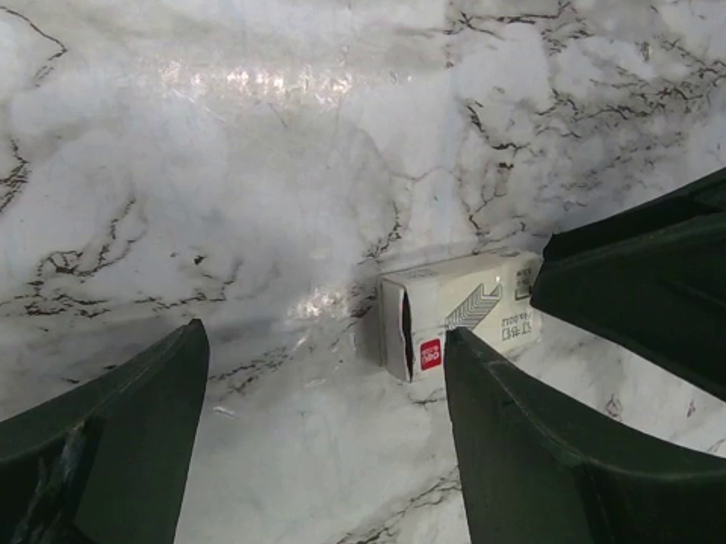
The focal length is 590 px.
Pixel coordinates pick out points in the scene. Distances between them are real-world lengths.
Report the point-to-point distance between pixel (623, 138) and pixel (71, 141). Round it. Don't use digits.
eight inches

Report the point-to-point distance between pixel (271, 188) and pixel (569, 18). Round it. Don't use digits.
five inches

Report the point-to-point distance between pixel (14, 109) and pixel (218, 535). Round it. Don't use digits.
five inches

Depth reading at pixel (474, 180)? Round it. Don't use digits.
eight inches

